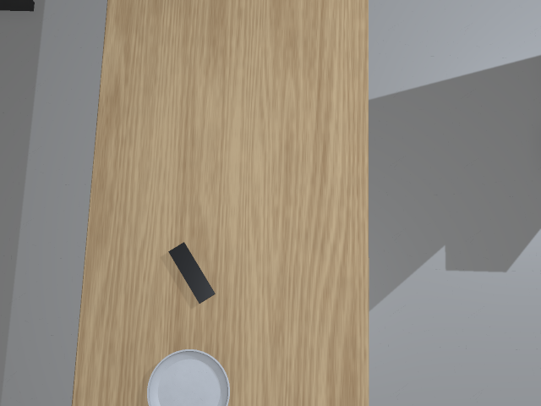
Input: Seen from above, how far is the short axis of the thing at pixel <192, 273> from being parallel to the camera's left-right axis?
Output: 29 deg
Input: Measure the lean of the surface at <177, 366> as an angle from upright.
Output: 89 deg
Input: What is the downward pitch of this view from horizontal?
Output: 79 deg
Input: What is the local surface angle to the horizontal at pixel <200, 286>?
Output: 0 deg
